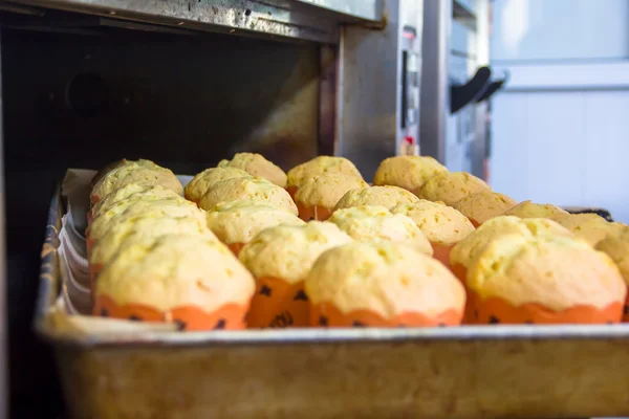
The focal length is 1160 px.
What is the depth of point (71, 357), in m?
0.477
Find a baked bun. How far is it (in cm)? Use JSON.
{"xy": [176, 283], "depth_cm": 52.5}
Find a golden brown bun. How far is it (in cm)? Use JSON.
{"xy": [383, 280], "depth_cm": 53.6}
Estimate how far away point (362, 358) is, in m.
0.486
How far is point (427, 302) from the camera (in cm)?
53.4
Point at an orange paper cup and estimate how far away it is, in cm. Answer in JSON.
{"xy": [541, 313], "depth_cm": 54.6}
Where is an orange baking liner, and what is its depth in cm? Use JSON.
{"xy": [176, 314], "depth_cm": 52.2}
